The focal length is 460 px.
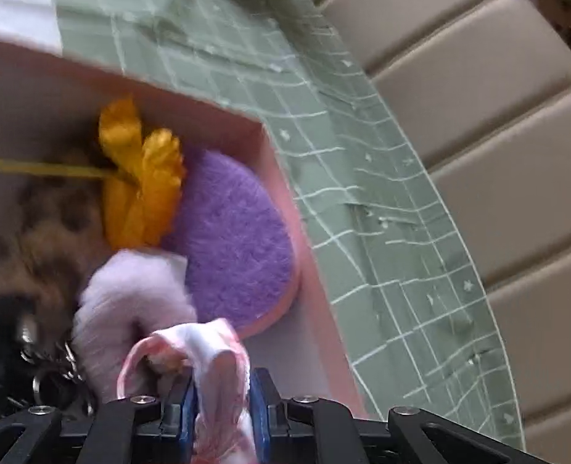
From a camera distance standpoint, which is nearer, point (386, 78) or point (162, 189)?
point (162, 189)

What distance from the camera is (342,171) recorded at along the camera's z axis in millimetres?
441

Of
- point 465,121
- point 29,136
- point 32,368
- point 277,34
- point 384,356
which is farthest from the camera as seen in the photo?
point 465,121

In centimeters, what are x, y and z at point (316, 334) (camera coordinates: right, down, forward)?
(1.6, 5.2, 23.2)

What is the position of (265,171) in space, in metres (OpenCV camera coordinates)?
(-0.011, -0.035, 0.268)

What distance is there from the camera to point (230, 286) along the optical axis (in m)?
0.216

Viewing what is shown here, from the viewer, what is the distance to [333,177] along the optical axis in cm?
43.1

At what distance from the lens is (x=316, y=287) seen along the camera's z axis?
0.771 ft

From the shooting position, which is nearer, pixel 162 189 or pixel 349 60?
pixel 162 189

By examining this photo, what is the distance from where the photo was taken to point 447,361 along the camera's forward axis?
475 millimetres

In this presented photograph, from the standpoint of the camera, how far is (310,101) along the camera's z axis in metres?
0.492

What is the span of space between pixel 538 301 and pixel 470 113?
10.86 inches

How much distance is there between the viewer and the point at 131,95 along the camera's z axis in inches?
7.96

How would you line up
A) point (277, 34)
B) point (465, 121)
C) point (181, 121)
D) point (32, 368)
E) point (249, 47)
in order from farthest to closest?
point (465, 121) → point (277, 34) → point (249, 47) → point (181, 121) → point (32, 368)

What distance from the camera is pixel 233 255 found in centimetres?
22.0

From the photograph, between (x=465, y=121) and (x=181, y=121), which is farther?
(x=465, y=121)

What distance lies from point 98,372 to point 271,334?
0.109 m

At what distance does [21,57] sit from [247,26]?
408 millimetres

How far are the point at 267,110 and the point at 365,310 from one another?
214 mm

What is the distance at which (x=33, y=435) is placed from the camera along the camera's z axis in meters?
0.071

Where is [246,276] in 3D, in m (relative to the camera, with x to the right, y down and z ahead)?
(-0.018, 0.021, 0.217)

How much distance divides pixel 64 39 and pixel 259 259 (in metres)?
0.211

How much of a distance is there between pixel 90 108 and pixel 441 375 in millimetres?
407
